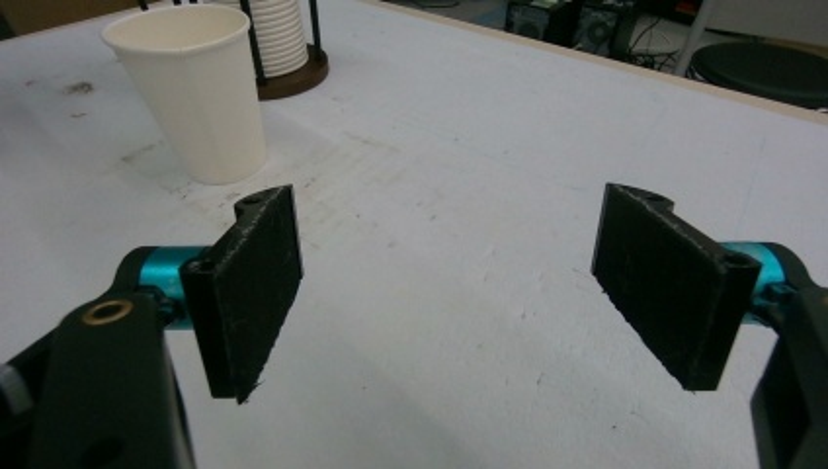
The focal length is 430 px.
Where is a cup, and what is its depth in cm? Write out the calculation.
Location: (211, 133)
Endpoints: (155, 115), (251, 54)
Size in the image = √((251 − 155)² + (115 − 54)²) = 114 px
Physical size ≈ 6.5 cm
Distance = focal length × physical size ÷ size in the image = 430 × 6.5 ÷ 114 = 24.5 cm
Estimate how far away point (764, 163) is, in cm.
29.4
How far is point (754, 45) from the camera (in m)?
0.997
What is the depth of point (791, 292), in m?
0.072
